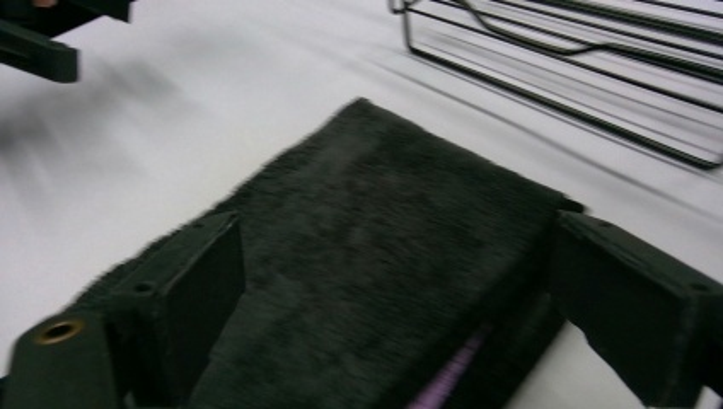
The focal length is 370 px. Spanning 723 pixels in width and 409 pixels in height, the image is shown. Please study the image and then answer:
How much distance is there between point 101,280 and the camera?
19.4cm

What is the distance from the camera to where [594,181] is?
18.5 centimetres

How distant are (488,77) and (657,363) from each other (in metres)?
0.21

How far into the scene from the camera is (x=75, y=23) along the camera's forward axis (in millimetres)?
439

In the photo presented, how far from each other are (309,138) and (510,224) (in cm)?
11.6

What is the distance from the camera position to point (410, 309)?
140 millimetres

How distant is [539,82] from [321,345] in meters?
0.21

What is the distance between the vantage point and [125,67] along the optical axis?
1.117 feet

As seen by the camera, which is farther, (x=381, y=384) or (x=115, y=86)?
(x=115, y=86)

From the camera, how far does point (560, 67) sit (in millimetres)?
241

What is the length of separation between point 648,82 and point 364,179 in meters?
0.18

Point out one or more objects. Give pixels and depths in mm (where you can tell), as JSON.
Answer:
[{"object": "wire rack", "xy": [578, 69]}, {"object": "towel", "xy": [401, 256], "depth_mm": 154}]

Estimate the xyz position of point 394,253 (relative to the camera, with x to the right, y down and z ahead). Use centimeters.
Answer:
(1.4, 2.1, 15.6)

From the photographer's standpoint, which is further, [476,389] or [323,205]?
[323,205]

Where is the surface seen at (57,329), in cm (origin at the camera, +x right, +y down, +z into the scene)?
(-4.8, 2.0, 5.8)

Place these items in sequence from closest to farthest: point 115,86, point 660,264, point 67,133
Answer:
point 660,264, point 67,133, point 115,86

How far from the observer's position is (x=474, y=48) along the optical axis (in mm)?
268

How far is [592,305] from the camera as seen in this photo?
0.08 m
